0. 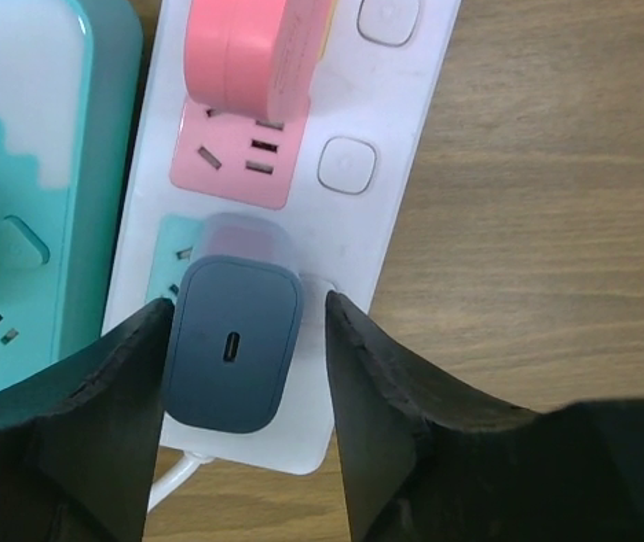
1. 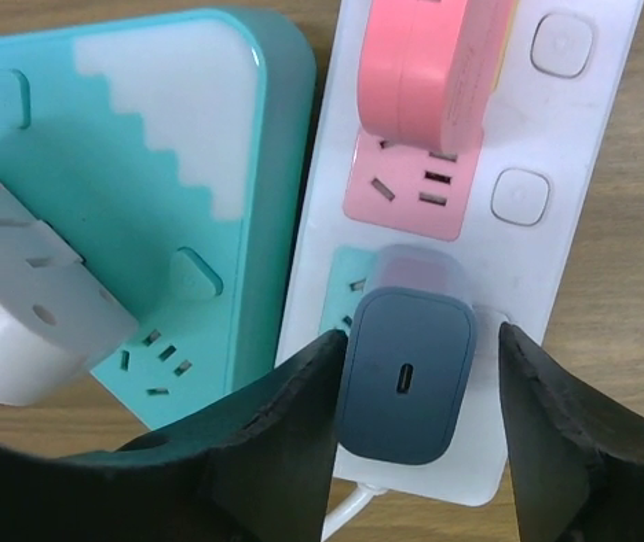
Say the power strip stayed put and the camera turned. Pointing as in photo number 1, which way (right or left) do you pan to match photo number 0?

Right.

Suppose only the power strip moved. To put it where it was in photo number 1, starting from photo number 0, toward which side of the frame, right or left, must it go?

Right.

